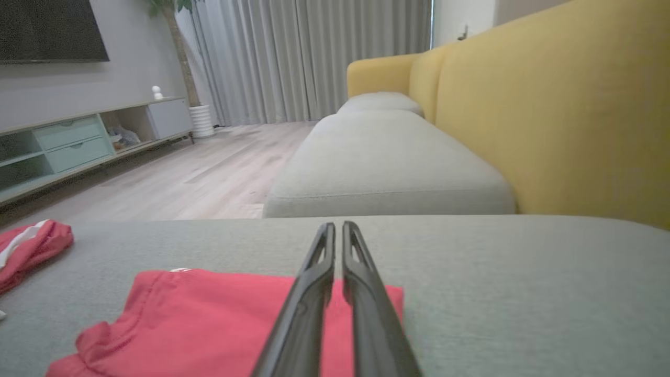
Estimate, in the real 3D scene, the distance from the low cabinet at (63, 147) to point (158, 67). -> 1.617 m
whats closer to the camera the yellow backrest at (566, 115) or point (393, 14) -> the yellow backrest at (566, 115)
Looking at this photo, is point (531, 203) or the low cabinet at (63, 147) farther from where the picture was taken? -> the low cabinet at (63, 147)
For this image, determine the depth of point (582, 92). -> 0.394 m
